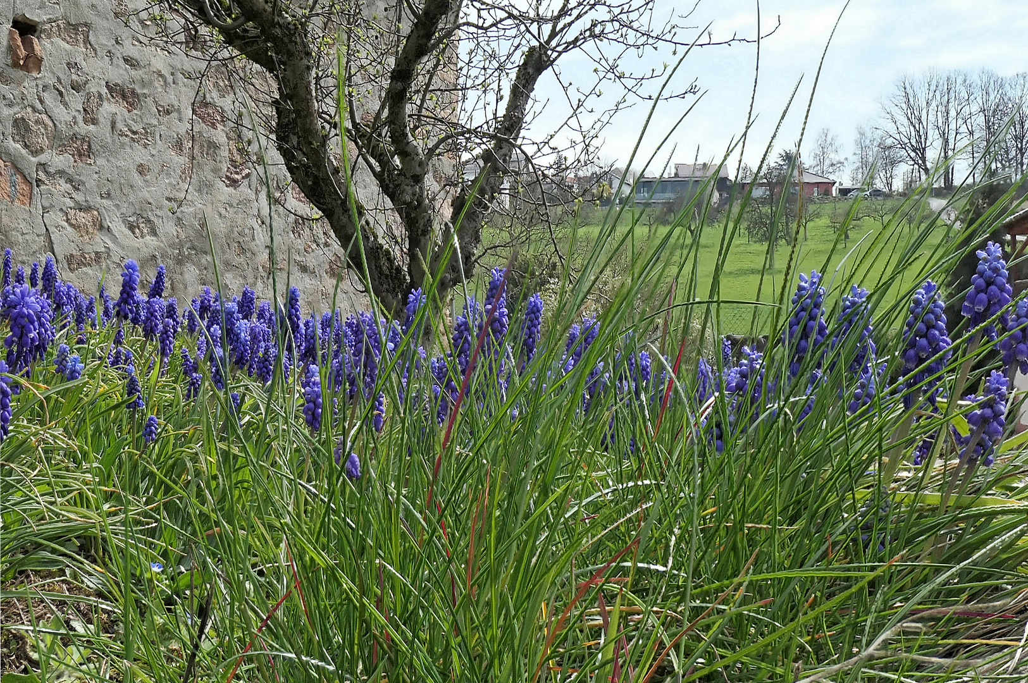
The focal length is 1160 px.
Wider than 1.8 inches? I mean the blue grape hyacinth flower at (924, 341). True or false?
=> false
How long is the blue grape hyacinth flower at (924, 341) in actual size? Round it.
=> approximately 2 inches
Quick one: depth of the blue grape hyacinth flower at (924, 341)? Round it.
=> approximately 20 inches
